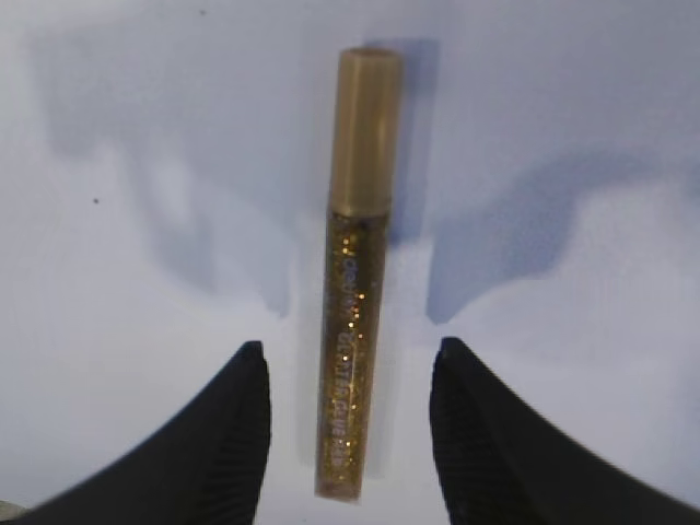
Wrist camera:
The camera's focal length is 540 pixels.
1. The gripper should point straight at the colored glue at column 352, row 275. How far must it move in each in-plane direction? Tell me briefly.
Slide 1 mm to the right and 17 mm up.
2. How far ahead of your fingertips is the colored glue at column 352, row 275, counting only the way the gripper faces? Tell me briefly.
Still 7 mm.
